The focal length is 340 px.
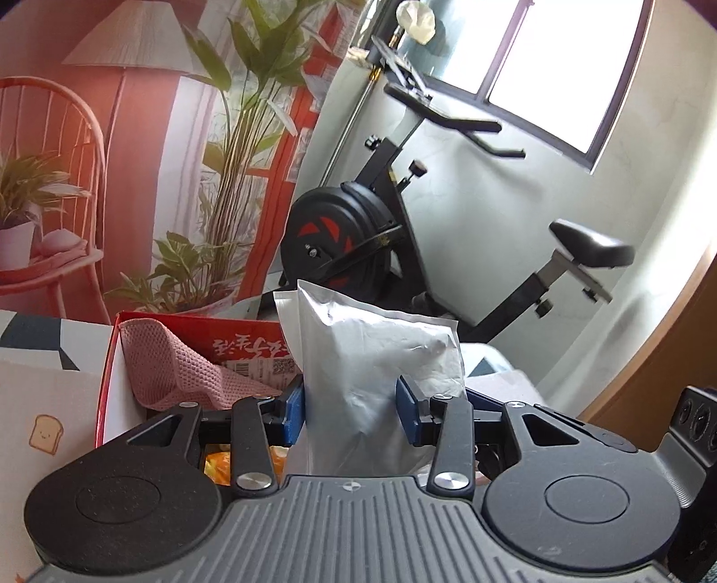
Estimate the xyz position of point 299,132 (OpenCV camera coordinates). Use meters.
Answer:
(-0.127, -0.410, 0.726)

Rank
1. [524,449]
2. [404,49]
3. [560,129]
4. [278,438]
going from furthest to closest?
[404,49], [560,129], [278,438], [524,449]

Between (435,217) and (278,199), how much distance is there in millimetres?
627

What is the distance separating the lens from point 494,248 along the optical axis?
107.8 cm

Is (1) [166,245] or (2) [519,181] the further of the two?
(2) [519,181]

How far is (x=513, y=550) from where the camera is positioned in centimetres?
3.9

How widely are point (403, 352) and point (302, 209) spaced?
1.091m

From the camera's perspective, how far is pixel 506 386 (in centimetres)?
58.3

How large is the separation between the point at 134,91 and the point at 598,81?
1.418 metres

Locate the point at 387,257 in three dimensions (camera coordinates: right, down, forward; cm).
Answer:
(10.9, -14.4, 103.7)

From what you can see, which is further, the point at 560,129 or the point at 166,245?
the point at 560,129

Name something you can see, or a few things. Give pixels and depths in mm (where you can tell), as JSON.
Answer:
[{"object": "pink cloth", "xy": [166, 372], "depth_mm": 249}, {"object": "patterned tablecloth", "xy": [41, 404]}]

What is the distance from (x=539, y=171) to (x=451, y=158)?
32.2 centimetres

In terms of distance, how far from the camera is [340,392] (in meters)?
0.142

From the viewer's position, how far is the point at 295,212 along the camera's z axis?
1.187 metres

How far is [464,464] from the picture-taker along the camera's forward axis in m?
0.065

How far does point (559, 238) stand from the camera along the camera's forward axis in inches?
28.14

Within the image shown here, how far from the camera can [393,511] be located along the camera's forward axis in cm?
5.2
